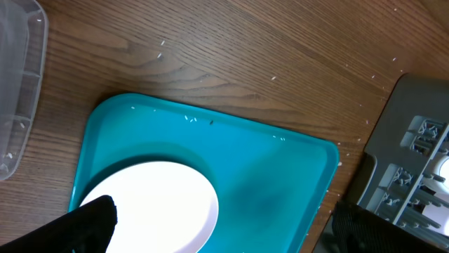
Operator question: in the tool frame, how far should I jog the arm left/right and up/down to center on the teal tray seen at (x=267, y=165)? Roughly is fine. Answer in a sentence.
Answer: The alignment correction needed for the teal tray seen at (x=267, y=165) in the gripper's own frame is 0.07 metres to the right and 0.15 metres down.
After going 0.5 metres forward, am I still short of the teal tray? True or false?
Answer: False.
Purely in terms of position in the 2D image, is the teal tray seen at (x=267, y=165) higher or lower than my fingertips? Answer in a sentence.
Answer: The teal tray seen at (x=267, y=165) is higher in the 2D image.
